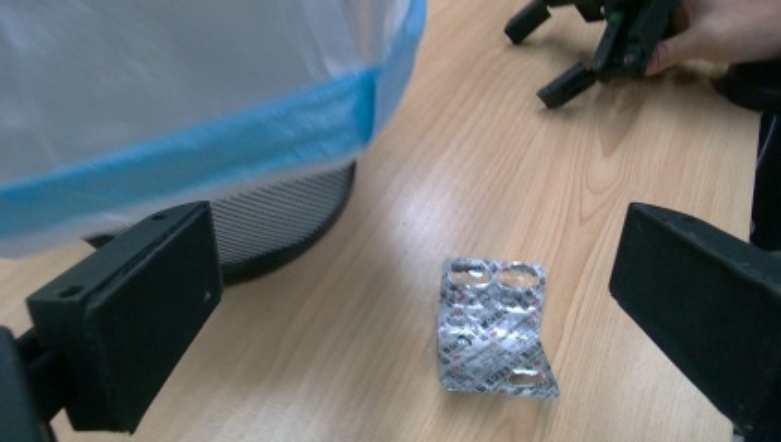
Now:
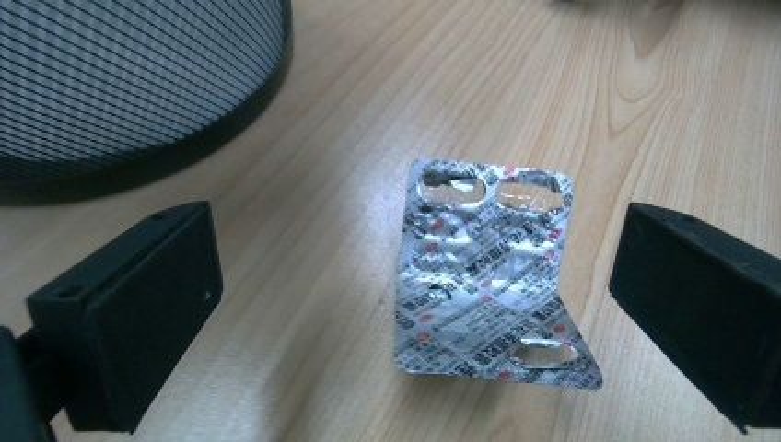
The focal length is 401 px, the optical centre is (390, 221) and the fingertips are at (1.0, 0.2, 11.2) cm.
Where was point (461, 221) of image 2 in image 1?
[476, 295]
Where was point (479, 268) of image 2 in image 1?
[488, 324]
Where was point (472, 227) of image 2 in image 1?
[483, 298]
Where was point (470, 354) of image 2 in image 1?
[483, 379]
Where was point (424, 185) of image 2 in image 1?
[452, 273]
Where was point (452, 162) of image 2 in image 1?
[469, 259]
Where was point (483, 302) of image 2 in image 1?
[491, 347]
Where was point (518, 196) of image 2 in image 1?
[511, 278]
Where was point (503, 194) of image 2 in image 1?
[502, 277]
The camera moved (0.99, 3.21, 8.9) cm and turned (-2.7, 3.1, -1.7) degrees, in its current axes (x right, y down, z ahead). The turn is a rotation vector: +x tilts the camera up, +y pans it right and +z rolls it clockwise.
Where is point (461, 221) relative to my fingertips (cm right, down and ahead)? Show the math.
Match in image 1: (476, 295)
Lens distortion: small
With the camera's turn undone = (476, 295) rotated by (2.7, -3.1, 1.7) degrees = (451, 277)
Parallax in y = 277 - 221 = 56 px
Pixels from centre = 277 - 221 = 56 px
Depth = (focal length × move down - pixels from centre × move ahead) / parallax = (401 × 3.21 - 56 × 8.9) / 56 = (1287.21 - 498.4) / 56 = 788.81 / 56 = 14.1 cm
Right of the camera = (x - centre x) × depth / focal length = (461 - 390) × 14.1 / 401 = 2.5 cm
Down from the camera = (y - centre y) × depth / focal length = (221 - 221) × 14.1 / 401 = 0.0 cm
From the fingertips = (right, down, depth) - fingertips = (2.5, 0.0, 14.1) - (1.0, 0.2, 11.2) = (1.5, -0.2, 2.9) cm
Between the fingers? no
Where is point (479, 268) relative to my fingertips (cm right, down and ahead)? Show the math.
Match in image 1: (488, 324)
Lens distortion: small
With the camera's turn undone = (488, 324) rotated by (2.7, -3.1, 1.7) degrees = (462, 306)
Parallax in y = 306 - 268 = 38 px
Pixels from centre = 306 - 221 = 85 px
Depth = (focal length × move down - pixels from centre × move ahead) / parallax = (401 × 3.21 - 85 × 8.9) / 38 = (1287.21 - 756.5) / 38 = 530.71 / 38 = 14.0 cm
Right of the camera = (x - centre x) × depth / focal length = (479 - 390) × 14.0 / 401 = 3.1 cm
Down from the camera = (y - centre y) × depth / focal length = (268 - 221) × 14.0 / 401 = 1.6 cm
From the fingertips = (right, down, depth) - fingertips = (3.1, 1.6, 14.0) - (1.0, 0.2, 11.2) = (2.1, 1.4, 2.8) cm
Between the fingers? no
